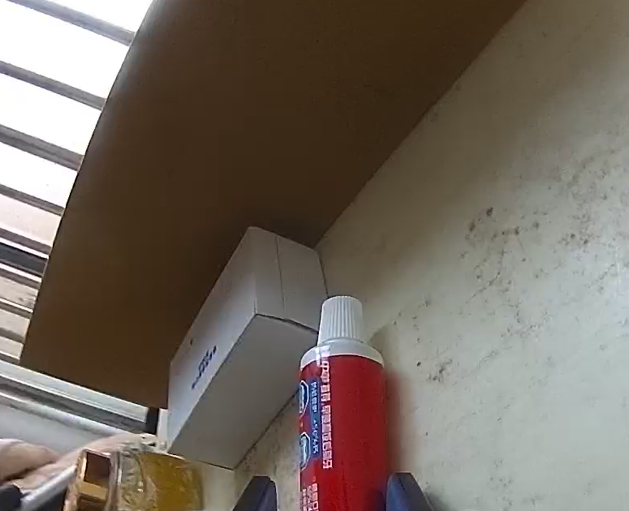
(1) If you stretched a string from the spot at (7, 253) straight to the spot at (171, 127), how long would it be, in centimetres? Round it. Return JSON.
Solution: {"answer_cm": 103}
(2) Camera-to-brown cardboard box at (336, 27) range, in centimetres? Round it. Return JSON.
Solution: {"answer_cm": 22}
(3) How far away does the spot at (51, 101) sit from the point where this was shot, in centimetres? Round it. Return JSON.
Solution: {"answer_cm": 85}
